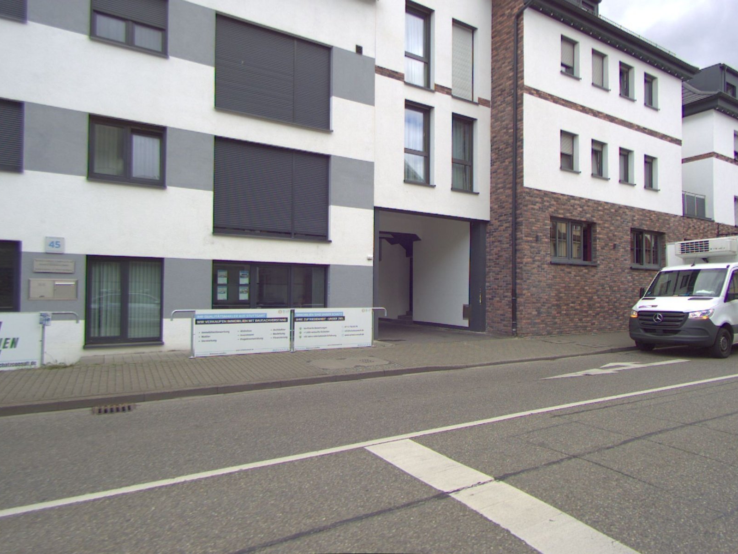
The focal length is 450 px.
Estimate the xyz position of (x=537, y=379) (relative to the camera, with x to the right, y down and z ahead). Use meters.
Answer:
(3.06, 1.78, 8.24)

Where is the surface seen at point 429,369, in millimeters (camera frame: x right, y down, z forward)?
(1179, 1746, 8900)

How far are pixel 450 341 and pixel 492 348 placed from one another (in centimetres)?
130

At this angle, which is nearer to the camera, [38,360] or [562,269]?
[38,360]

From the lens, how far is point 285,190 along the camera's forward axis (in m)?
11.3

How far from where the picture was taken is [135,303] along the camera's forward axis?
972 cm

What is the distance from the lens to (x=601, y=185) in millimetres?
15796

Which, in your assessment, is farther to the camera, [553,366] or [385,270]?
[385,270]

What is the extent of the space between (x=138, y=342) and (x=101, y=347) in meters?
0.68

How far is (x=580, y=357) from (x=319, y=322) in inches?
251

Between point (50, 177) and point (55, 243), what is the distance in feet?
4.07

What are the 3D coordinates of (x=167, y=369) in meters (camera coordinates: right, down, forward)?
(-3.66, 1.62, 8.23)

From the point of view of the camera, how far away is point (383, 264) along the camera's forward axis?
19.5m

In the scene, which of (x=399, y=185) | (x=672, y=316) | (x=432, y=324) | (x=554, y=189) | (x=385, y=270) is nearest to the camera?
(x=672, y=316)

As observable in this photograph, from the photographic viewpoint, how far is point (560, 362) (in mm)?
10123

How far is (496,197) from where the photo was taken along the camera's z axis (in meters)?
14.4

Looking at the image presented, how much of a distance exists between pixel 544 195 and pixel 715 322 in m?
5.56

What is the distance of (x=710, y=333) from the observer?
10.7 meters

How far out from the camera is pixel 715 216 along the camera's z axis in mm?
20175

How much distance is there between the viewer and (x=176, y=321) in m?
9.89

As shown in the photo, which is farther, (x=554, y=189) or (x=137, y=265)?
(x=554, y=189)

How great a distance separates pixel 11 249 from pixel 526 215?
1271 centimetres

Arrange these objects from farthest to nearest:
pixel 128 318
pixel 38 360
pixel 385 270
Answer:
1. pixel 385 270
2. pixel 128 318
3. pixel 38 360
